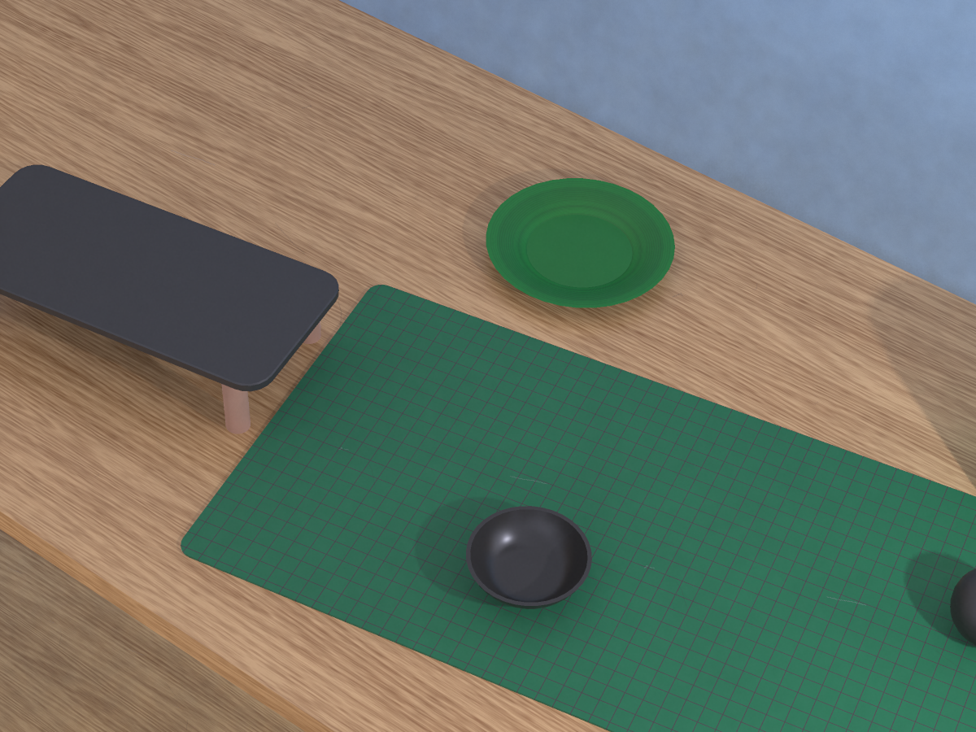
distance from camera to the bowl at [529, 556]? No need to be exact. approx. 140cm
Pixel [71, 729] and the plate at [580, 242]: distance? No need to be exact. approx. 87cm
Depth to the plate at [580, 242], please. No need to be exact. approx. 163cm
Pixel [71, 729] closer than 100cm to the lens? no
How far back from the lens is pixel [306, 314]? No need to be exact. approx. 148cm
